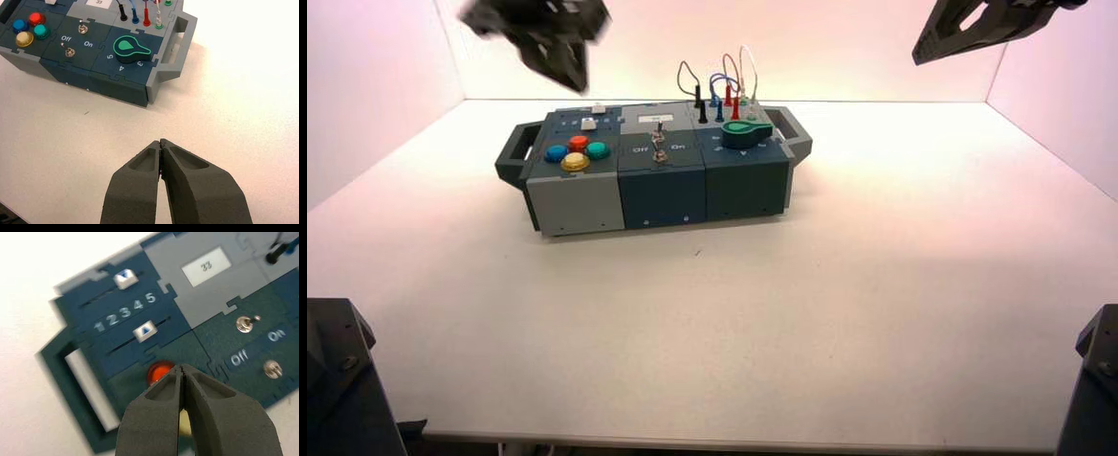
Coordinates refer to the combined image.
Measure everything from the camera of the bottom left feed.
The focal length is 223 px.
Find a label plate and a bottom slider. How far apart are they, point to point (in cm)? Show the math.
Label plate: at (205, 266), depth ≈ 23.7 cm
Bottom slider: at (145, 330), depth ≈ 22.1 cm
Gap across the image ≈ 9.3 cm
Depth gap = 23.7 − 22.1 = 1.6 cm
Distance = √(gap across the image² + depth gap²) = √(9.3² + 1.6²) = 9.4 cm
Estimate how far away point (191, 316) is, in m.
0.229
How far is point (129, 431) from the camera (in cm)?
7.0
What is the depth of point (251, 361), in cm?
22.7
